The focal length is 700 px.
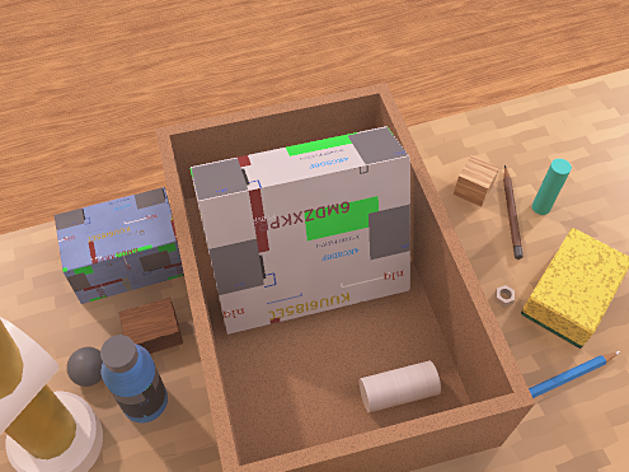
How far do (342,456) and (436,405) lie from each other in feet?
0.57

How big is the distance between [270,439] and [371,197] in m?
0.25

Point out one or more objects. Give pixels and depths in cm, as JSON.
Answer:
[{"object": "box", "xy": [306, 227], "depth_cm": 66.6}, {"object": "bottle", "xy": [132, 379], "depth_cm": 61.6}, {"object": "cylinder", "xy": [399, 386], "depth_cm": 68.1}]

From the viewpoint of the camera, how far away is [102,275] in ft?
2.40

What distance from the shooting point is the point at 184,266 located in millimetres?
652

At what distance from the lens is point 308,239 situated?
675 mm

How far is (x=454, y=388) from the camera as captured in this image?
2.345 ft

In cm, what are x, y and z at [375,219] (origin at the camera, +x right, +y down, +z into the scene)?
(5.9, -1.6, 68.2)

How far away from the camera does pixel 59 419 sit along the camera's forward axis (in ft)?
1.99

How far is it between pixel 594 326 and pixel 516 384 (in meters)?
0.17

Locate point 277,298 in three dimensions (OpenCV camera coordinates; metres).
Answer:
(-0.037, 0.063, 0.709)

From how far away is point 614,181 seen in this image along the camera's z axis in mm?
863

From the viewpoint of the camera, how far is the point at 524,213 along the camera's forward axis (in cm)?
83.6

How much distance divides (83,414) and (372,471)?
0.28 metres

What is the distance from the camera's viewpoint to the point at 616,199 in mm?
849
